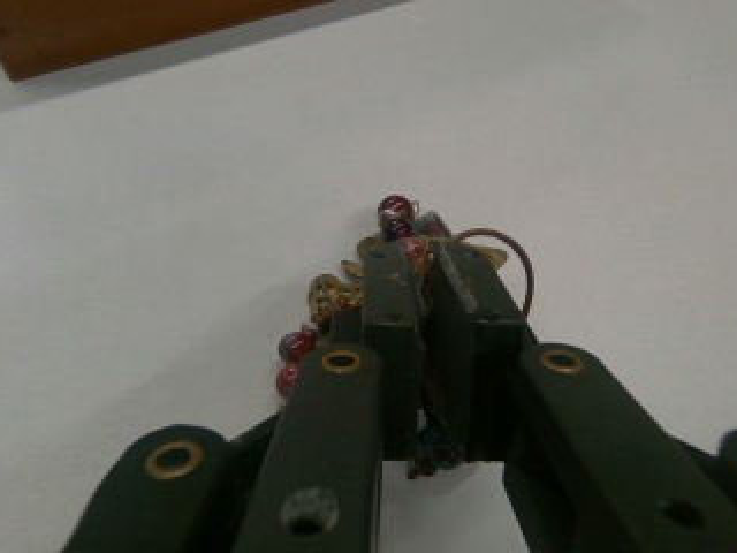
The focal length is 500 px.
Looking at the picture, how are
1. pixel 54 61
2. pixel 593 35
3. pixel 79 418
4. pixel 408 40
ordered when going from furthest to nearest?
pixel 593 35, pixel 408 40, pixel 54 61, pixel 79 418

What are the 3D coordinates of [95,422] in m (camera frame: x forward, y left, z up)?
(0.102, 0.056, -0.030)

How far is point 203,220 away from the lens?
13.4 centimetres

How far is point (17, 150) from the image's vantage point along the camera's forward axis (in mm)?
137

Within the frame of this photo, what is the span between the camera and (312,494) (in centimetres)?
5.0

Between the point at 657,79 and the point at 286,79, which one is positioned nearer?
the point at 286,79

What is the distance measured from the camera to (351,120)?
16.3cm

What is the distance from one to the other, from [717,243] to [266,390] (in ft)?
0.482

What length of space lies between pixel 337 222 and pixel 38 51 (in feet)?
0.341

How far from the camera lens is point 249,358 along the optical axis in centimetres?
11.5

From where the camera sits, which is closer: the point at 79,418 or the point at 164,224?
the point at 79,418

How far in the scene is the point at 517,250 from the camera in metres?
0.142

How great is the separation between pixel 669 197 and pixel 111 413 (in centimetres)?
17.6

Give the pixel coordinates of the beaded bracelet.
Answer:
(399, 226)

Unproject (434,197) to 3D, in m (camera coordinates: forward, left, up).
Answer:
(0.151, -0.020, 0.024)

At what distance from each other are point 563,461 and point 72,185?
13.5cm

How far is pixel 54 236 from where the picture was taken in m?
0.124

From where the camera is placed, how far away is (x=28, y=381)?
0.343 ft
